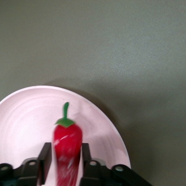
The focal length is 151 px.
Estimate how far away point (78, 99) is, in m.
0.177
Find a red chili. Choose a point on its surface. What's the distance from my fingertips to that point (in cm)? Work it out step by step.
Where the fingertips would meet: pixel (66, 151), depth ≈ 16.4 cm
Red chili: pixel (67, 137), depth ≈ 14.2 cm
Ahead = object depth - fingertip depth = 14.2 - 16.4 = -2.2 cm
Right of the fingertips ≈ 0.3 cm
Down from the fingertips ≈ -2.2 cm
Distance = sqrt(ahead^2 + right^2 + down^2) = sqrt((-2.2)^2 + 0.3^2 + (-2.2)^2) = 3.1 cm
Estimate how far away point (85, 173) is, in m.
0.103
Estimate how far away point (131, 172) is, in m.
0.105
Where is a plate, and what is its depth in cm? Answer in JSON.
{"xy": [16, 128], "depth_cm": 21.0}
